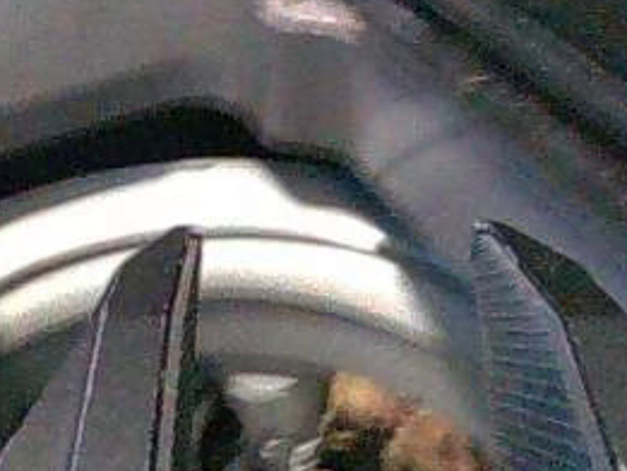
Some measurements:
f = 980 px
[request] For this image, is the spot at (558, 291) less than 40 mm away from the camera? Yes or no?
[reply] no
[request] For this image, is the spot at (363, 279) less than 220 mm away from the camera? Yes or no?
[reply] no
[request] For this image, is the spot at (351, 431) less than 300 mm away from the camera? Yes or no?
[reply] no
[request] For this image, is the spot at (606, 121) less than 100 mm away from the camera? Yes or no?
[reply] no
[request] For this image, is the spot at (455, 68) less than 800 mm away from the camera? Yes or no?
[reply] yes
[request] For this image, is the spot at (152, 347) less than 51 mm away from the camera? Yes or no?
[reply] no
